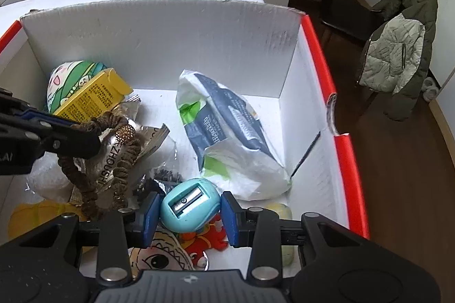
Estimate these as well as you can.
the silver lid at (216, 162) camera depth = silver lid not visible
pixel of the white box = (158, 45)
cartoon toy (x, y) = (165, 255)
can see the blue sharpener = yes
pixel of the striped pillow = not in frame
